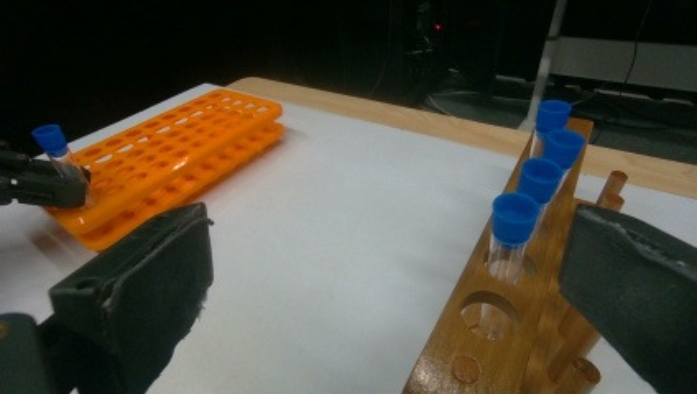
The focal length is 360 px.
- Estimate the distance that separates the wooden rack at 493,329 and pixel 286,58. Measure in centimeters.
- 164.0 cm
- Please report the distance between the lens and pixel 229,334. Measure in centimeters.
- 24.4 cm
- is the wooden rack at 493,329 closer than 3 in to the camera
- no
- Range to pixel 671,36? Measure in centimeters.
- 138.8 cm
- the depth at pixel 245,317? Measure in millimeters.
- 253 mm
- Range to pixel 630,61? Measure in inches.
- 52.1 in
